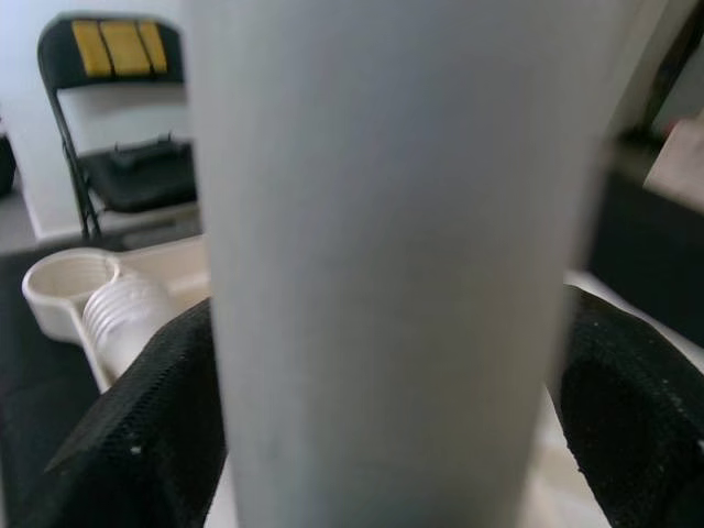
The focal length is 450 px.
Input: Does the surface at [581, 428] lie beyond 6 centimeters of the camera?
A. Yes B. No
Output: A
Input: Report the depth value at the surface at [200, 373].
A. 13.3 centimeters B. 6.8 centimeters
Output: B
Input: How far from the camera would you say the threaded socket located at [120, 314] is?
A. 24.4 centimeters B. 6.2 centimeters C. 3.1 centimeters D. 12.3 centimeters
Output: A
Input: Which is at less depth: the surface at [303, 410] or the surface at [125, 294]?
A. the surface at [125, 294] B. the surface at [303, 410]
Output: B
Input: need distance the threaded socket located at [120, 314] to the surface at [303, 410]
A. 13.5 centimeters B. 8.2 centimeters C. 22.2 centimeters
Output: C
